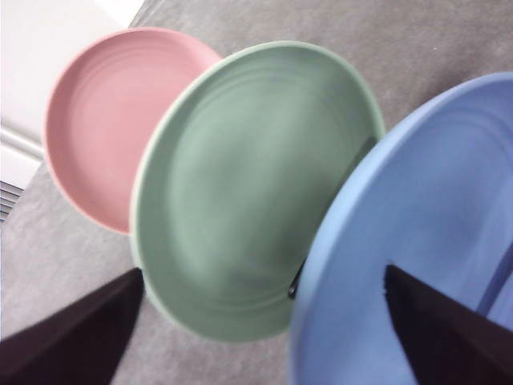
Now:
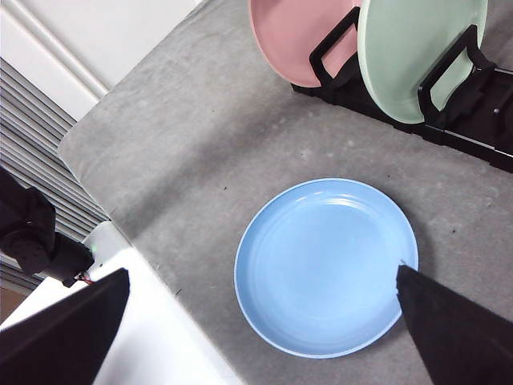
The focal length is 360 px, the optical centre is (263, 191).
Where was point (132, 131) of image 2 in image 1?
[32, 266]
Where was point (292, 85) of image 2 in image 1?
hidden
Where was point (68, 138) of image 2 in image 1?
out of view
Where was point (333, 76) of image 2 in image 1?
hidden
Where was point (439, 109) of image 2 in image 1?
hidden
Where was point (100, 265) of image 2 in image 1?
out of view
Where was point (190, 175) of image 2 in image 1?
hidden
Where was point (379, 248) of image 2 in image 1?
out of view
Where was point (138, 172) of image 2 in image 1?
hidden
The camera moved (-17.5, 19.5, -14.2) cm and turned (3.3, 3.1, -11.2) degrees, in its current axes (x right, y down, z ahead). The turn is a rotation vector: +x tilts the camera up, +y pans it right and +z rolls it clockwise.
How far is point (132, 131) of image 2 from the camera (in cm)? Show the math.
Same point in image 1: (32, 266)
Lens distortion: small
Corrected for the turn = (32, 266) rotated by (-3.3, -3.1, 11.2) degrees = (-12, 240)
Parallax in x = -12 - 132 = -144 px
Pixels from centre = -12 - 263 = -275 px
Depth = (focal length · move right - pixels from centre · move ahead) / parallax = (360 · (-17.5) - (-275) · (-14.2)) / (-144) = (-6300 - 3905) / (-144) = -10205 / (-144) = 70.9 cm
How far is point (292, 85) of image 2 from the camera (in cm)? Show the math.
Same point in image 1: hidden, so can't triangulate
Depth ≈ 57.3 cm
